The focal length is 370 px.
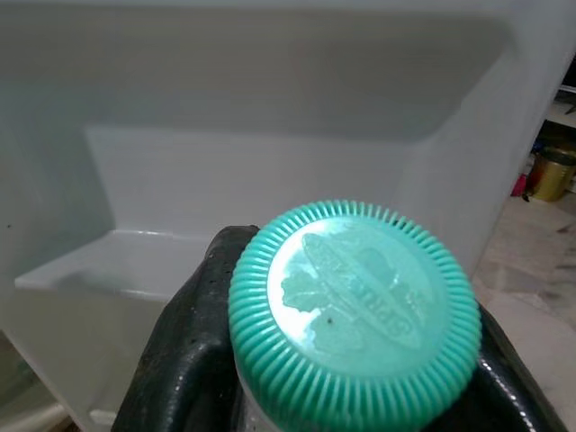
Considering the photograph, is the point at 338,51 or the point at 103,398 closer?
the point at 338,51

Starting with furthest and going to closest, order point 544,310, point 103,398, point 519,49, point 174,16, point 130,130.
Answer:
point 544,310, point 103,398, point 130,130, point 174,16, point 519,49

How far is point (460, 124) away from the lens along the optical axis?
0.622 ft

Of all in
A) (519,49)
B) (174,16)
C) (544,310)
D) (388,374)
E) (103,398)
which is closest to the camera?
(388,374)

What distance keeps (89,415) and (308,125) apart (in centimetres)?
40.5

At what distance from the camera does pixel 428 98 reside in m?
0.19

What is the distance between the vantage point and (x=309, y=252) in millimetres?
62

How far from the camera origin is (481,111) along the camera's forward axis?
17.5 cm

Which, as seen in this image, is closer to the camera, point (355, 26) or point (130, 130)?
point (355, 26)

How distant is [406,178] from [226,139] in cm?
11.5

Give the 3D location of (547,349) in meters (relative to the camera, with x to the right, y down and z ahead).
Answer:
(0.637, 0.344, 0.900)

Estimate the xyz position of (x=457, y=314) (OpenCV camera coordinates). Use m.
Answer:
(0.028, 0.017, 0.060)

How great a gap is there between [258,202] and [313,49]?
111mm

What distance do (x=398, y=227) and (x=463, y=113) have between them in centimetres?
14.7

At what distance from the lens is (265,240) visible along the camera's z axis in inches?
2.50

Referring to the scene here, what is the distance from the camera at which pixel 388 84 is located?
0.625ft

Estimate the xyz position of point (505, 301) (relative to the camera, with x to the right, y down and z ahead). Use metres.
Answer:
(0.603, 0.253, 1.017)

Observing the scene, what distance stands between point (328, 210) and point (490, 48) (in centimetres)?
13.3

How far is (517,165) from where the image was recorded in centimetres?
15.6

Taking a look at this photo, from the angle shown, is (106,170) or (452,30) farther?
(106,170)

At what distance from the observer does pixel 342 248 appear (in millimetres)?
63

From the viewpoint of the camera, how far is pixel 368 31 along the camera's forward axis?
17.1 centimetres

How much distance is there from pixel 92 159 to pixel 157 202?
54mm
